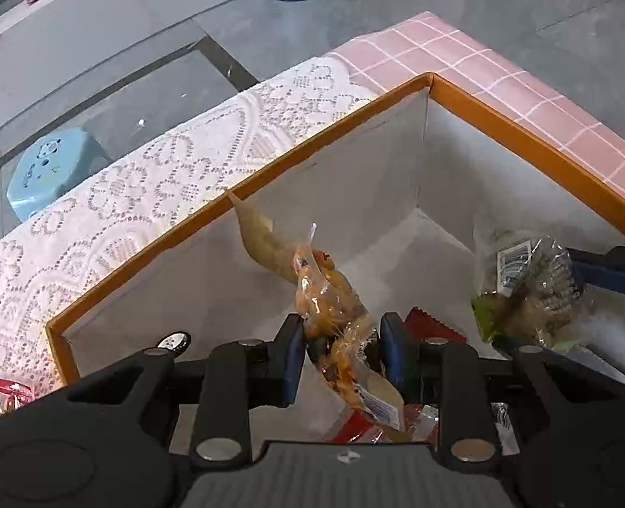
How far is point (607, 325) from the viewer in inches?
7.21

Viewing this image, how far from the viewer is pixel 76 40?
1.160 m

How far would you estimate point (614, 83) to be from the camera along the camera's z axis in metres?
0.938

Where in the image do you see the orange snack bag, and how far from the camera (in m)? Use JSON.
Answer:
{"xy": [328, 298], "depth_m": 0.139}

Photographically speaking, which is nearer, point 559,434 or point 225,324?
point 559,434

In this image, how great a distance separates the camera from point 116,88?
118.3 cm

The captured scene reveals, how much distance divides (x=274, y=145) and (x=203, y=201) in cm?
7.3

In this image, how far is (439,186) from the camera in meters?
0.249

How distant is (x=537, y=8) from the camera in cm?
116.4

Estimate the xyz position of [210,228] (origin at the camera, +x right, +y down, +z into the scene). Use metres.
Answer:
(-0.041, -0.010, 0.170)

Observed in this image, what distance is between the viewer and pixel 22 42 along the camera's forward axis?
104.4 cm

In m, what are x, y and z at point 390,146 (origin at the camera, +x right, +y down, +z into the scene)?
(0.040, -0.055, 0.215)

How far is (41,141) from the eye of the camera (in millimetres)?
839

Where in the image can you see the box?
(537, 135)

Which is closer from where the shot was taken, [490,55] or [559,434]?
[559,434]

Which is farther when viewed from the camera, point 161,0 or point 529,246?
point 161,0

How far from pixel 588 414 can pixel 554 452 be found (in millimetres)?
11

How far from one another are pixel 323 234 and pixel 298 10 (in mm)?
1315

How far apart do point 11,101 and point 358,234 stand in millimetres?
1497
